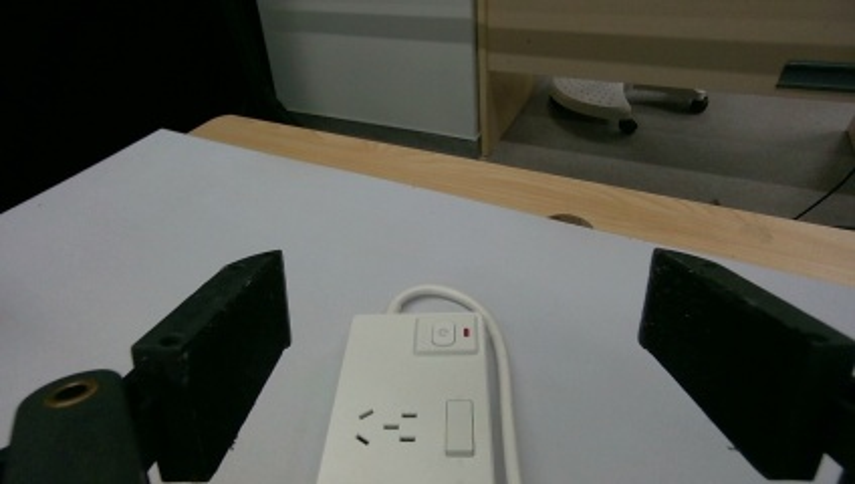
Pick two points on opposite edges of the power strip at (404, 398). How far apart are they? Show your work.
Physical span ≈ 8.5 cm
Opposite edges: (335, 398), (489, 398)
Span in the image = 489 − 335 = 154 px
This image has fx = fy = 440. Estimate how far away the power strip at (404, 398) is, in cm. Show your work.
Depth = focal length × physical span / span in the image = 440 × 8.5 / 154 = 24.3 cm
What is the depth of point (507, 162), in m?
1.624
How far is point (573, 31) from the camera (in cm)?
126.8
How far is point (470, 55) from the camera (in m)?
1.405
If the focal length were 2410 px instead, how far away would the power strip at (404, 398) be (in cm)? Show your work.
Depth = focal length × physical span / span in the image = 2410 × 8.5 / 154 = 133.0 cm
